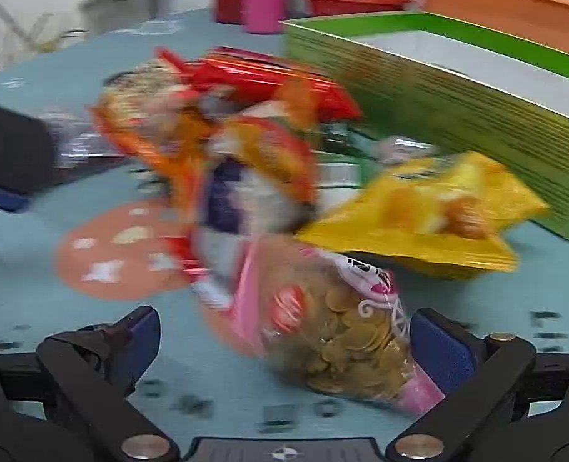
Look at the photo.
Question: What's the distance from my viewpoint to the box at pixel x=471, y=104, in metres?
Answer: 0.256 metres

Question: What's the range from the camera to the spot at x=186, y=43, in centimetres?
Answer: 59.8 centimetres

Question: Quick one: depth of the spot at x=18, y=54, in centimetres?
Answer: 85.2 centimetres

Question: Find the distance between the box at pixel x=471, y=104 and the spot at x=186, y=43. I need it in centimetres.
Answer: 46.1 centimetres

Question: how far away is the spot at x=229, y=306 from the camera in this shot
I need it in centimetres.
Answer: 20.0 centimetres

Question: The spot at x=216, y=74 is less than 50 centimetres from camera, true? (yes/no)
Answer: yes

